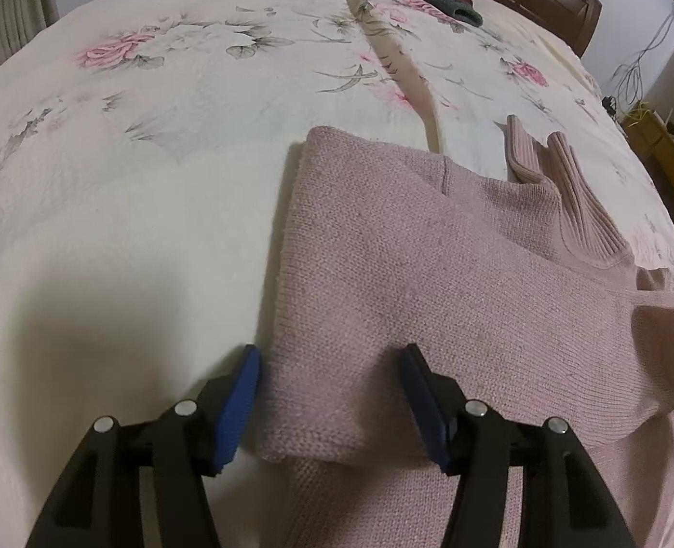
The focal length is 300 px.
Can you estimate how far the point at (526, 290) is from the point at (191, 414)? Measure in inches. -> Roughly 7 in
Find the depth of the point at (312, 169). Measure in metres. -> Roughly 0.14 m
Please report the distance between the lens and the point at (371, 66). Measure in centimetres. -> Roughly 24 cm
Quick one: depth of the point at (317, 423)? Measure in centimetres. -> Roughly 9 cm
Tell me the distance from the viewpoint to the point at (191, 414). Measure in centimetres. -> Roughly 7 cm
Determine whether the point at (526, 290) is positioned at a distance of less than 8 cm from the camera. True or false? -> False
